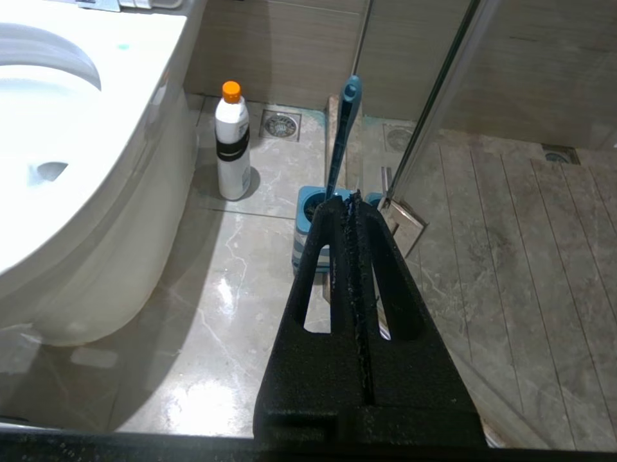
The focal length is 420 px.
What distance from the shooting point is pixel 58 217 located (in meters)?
0.365

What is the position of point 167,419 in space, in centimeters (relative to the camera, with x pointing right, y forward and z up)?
(-20.9, 60.3, -27.7)

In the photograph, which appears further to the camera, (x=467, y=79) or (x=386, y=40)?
(x=386, y=40)

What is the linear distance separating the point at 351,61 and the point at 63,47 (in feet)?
1.894

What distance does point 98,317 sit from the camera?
1.936ft

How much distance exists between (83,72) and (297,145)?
471 millimetres

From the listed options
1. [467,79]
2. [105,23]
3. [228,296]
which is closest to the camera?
[467,79]

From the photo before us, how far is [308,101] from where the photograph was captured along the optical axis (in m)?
1.001

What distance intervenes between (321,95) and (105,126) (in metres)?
0.654

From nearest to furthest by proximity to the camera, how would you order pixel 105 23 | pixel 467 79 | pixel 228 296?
pixel 467 79 → pixel 105 23 → pixel 228 296

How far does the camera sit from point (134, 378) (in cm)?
63.0

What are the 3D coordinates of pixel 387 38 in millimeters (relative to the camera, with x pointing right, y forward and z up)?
(153, 805, 377)

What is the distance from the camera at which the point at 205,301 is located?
0.720m

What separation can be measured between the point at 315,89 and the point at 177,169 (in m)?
0.396

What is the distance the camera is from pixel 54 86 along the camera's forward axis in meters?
0.579

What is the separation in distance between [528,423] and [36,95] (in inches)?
34.28

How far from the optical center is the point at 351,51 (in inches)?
35.37

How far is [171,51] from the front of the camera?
0.486 meters

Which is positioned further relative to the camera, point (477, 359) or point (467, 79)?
point (477, 359)

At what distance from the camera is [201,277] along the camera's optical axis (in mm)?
742

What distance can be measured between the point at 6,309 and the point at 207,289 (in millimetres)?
367

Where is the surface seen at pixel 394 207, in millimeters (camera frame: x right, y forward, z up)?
(106, 520, 30)

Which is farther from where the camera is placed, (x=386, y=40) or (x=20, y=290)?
(x=386, y=40)
